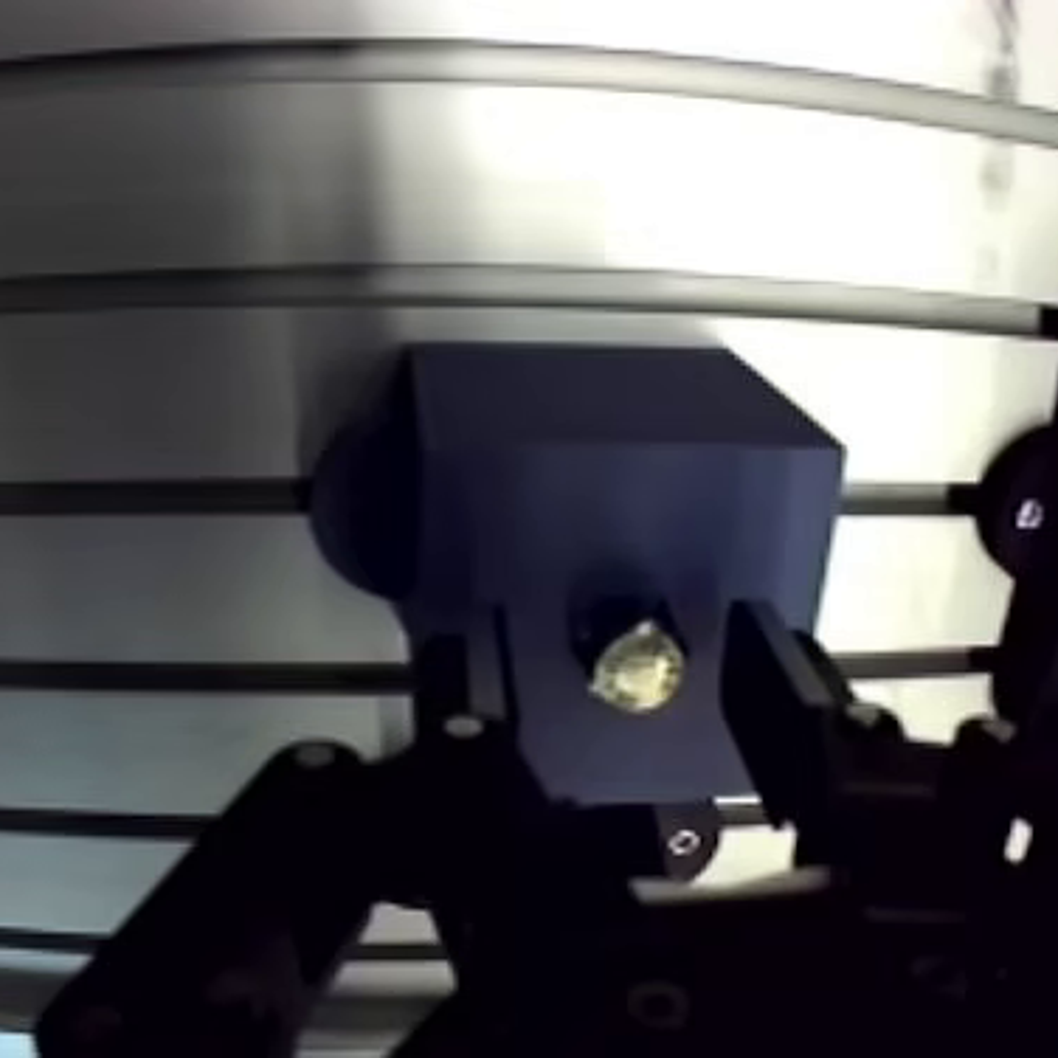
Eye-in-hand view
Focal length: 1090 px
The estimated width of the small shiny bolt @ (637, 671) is 0.6in.
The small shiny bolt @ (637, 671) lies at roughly 7.2in from the camera.
